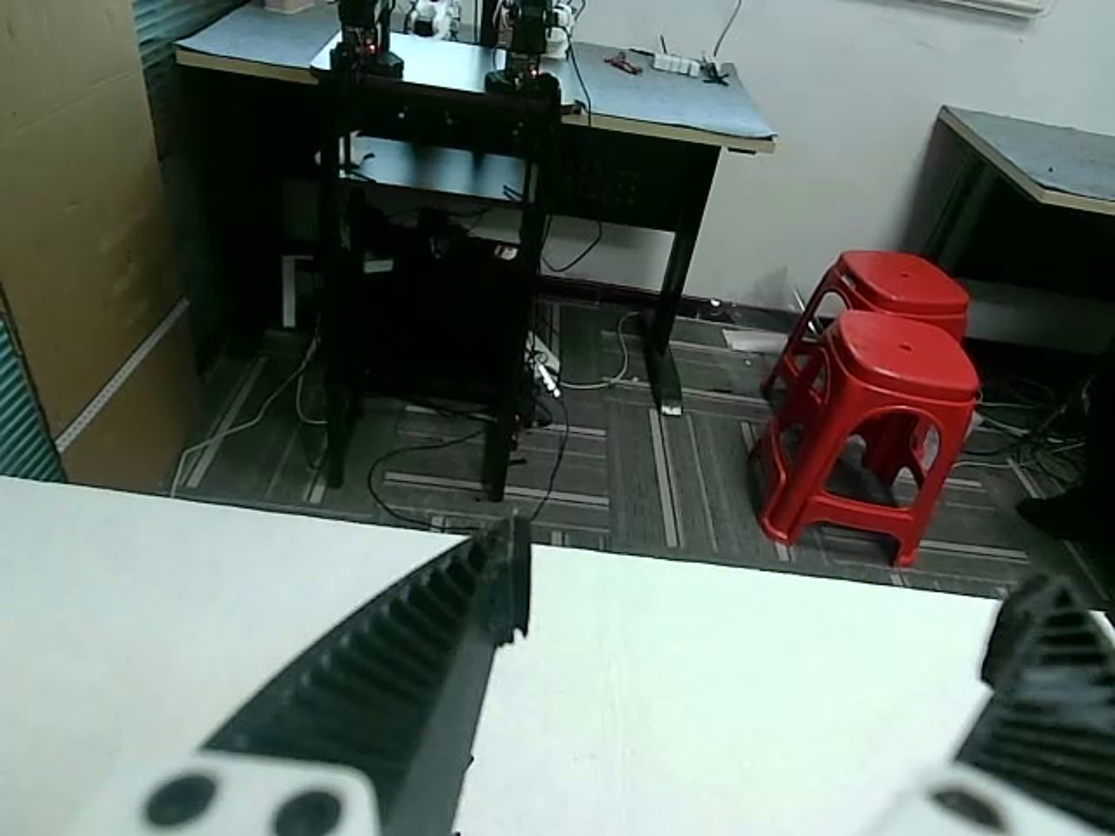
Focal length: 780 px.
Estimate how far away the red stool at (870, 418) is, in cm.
167.1
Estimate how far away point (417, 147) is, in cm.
145.3
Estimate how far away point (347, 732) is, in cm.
8.6
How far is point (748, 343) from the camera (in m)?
2.357
